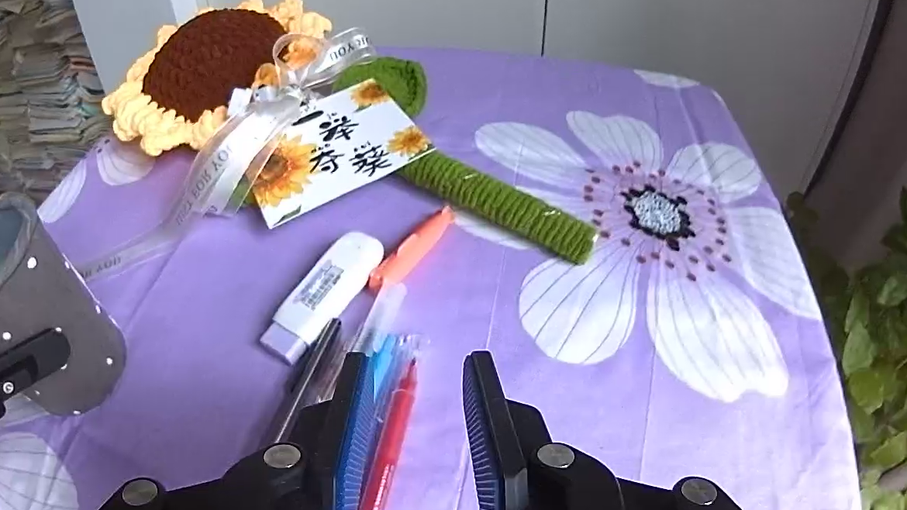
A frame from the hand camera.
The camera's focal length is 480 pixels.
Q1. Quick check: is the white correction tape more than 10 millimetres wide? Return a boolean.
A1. True

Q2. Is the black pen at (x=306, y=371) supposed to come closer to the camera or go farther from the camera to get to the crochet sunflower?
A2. Farther.

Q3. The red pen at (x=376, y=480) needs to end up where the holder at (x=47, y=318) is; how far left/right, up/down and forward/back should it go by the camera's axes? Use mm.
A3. Left by 145 millimetres, up by 61 millimetres and back by 12 millimetres.

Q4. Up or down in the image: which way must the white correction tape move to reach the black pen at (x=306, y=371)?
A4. Down.

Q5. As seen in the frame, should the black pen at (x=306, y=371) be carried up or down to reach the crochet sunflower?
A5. Up.

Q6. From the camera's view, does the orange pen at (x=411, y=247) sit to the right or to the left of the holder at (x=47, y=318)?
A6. Right.

